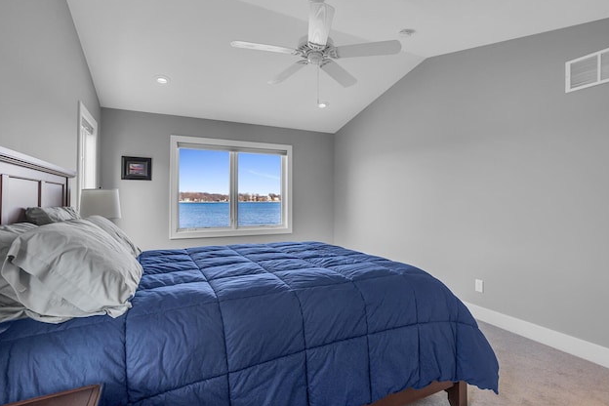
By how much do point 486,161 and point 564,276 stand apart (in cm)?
117

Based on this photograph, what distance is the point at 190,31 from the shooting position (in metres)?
2.86

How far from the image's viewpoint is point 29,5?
1.88 m

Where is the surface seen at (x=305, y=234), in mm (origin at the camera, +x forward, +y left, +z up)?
(5091, -25, -514)

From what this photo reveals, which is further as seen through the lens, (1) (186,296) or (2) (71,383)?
(1) (186,296)

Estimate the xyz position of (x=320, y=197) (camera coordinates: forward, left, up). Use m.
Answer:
(5.23, -0.27, 0.09)

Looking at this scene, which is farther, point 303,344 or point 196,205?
point 196,205

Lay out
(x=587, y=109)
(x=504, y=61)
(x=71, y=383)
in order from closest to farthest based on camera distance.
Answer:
(x=71, y=383), (x=587, y=109), (x=504, y=61)

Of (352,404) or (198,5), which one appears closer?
(352,404)

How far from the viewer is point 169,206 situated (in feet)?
13.8

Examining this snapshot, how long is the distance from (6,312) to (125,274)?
0.37m

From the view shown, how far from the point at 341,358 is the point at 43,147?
232 centimetres

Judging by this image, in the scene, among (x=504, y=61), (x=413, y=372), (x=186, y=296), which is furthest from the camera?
(x=504, y=61)

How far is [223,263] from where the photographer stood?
2024 millimetres

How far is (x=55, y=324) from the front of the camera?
1104 mm

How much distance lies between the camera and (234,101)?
405 centimetres

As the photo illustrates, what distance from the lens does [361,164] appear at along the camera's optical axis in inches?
185

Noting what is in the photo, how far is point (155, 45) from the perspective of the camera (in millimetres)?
2972

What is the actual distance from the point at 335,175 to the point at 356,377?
407 centimetres

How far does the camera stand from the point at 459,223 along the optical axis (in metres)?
3.30

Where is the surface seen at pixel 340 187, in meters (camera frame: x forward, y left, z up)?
(5.19, -0.59, 0.25)

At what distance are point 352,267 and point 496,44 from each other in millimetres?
2645

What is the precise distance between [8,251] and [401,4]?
2.81 meters
